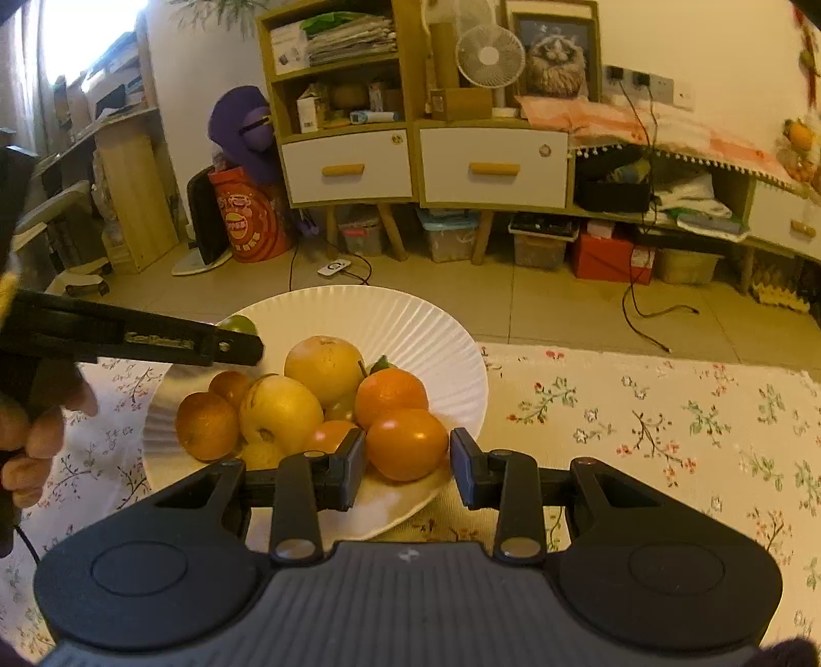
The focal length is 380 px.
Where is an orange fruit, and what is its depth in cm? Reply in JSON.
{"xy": [406, 443], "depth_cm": 15.7}
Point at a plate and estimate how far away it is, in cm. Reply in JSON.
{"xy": [420, 339], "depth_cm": 25.2}
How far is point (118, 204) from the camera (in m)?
1.20
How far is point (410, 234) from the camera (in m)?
1.13
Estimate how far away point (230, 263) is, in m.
1.27
